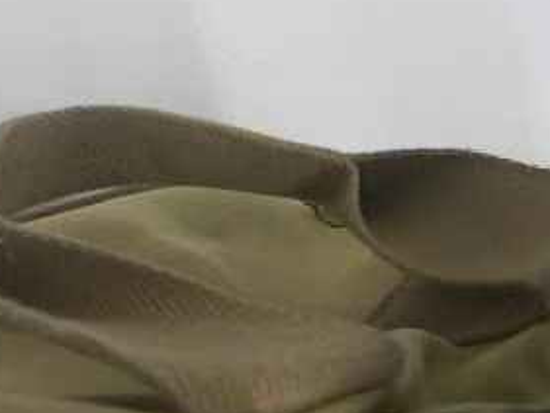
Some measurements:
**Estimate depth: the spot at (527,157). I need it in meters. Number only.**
0.52

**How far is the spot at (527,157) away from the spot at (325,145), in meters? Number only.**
0.14

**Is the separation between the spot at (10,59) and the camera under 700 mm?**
yes

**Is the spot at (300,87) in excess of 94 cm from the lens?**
no

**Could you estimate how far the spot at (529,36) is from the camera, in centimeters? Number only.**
54

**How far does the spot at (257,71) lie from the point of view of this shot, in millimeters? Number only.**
410

